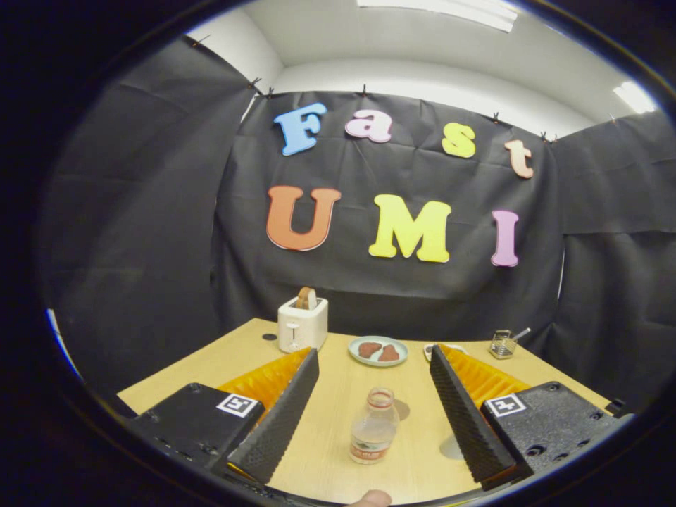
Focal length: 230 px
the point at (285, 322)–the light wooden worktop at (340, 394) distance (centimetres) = 29
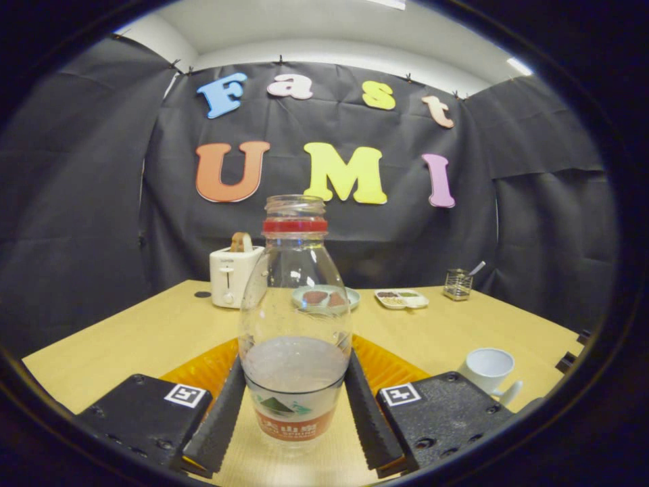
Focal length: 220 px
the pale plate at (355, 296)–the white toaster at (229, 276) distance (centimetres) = 37
